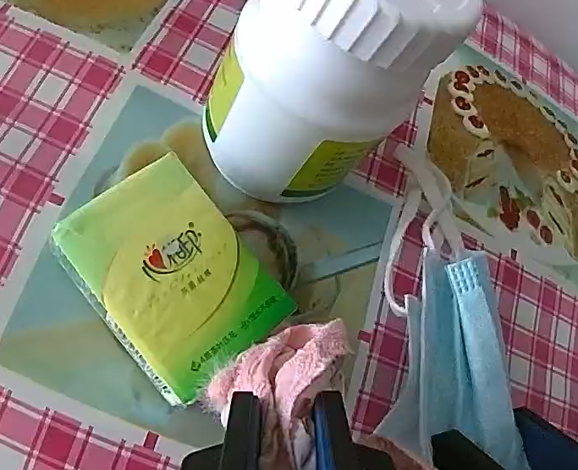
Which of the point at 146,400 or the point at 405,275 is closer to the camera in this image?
the point at 146,400

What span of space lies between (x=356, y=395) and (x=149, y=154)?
0.362 ft

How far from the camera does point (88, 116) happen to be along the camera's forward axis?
17.4cm

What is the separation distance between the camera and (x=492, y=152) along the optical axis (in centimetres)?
24.2

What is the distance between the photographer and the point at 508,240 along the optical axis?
0.730ft

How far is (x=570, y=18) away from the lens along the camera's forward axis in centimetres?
31.9

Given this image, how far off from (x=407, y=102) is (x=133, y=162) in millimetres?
95

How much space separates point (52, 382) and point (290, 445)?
0.077m

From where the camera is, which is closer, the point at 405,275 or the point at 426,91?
the point at 405,275

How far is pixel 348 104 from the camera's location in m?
0.130

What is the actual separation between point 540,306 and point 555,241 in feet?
0.128

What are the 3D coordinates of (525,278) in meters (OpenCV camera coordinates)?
(0.108, 0.018, 0.218)

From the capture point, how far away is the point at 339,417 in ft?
0.338

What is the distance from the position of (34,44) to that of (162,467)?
15.9 cm

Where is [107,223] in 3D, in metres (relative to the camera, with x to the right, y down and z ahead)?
(-0.051, -0.004, 0.139)

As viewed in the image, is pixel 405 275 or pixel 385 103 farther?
pixel 405 275

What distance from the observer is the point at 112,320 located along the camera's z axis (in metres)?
0.137

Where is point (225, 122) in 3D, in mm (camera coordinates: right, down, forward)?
(-20, -35, 159)

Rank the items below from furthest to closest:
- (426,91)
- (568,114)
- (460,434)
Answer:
(568,114) → (426,91) → (460,434)

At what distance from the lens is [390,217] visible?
20.4cm

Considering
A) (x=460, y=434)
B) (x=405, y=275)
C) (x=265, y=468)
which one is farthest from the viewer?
(x=405, y=275)

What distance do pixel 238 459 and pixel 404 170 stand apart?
0.157m

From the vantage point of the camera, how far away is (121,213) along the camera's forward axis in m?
0.142
